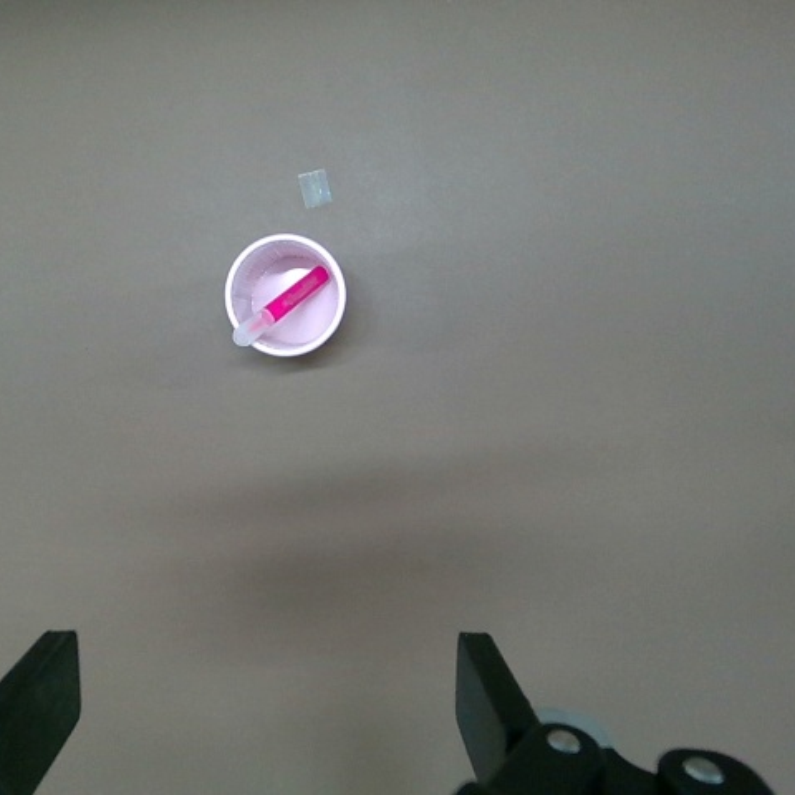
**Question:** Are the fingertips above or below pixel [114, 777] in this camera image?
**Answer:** above

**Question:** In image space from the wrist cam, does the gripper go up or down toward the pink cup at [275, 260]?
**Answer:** up

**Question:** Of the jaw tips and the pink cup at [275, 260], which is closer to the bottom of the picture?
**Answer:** the jaw tips

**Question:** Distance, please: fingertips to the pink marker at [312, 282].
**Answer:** about 0.391 m

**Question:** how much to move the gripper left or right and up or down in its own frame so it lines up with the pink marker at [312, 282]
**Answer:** right: 0.010 m, up: 0.129 m

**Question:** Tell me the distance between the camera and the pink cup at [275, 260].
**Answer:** about 0.521 m

